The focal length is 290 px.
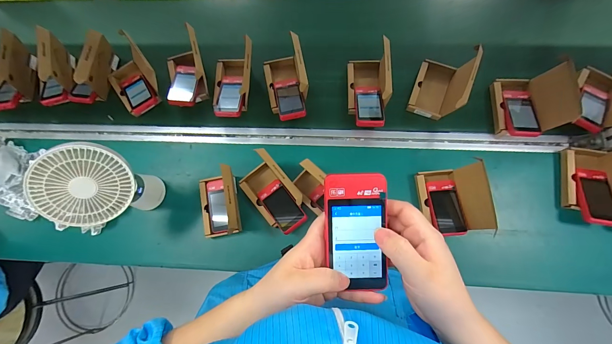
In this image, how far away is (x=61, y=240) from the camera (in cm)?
72.5

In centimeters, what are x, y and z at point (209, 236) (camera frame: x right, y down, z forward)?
(-21.7, 14.4, 64.6)

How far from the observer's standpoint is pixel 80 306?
1.33m

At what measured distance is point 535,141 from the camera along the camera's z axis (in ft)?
2.33

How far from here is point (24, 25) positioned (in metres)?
1.01

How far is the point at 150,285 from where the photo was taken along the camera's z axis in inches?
56.81

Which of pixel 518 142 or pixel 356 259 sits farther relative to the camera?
pixel 518 142

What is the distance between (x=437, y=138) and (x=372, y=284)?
542 millimetres

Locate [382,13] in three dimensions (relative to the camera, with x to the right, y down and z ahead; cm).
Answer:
(26.3, -54.6, 98.6)

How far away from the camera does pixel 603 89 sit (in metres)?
0.77

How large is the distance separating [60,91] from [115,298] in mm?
1060

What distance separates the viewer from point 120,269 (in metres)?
1.38

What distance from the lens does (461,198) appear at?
2.056 ft

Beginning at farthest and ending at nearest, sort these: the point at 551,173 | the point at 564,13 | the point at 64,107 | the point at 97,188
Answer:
1. the point at 564,13
2. the point at 64,107
3. the point at 551,173
4. the point at 97,188

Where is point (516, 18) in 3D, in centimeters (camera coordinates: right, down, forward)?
(62.6, -45.7, 85.5)

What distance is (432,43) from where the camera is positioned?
89.8cm

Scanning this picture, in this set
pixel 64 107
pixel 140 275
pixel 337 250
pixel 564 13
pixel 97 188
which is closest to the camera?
pixel 337 250

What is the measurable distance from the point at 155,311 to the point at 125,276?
0.24m

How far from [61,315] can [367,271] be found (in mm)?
1643

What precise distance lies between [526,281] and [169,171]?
85.3 cm

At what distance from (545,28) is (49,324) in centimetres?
224.5

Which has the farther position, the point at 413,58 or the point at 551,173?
the point at 413,58

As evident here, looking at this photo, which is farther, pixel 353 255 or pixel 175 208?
pixel 175 208
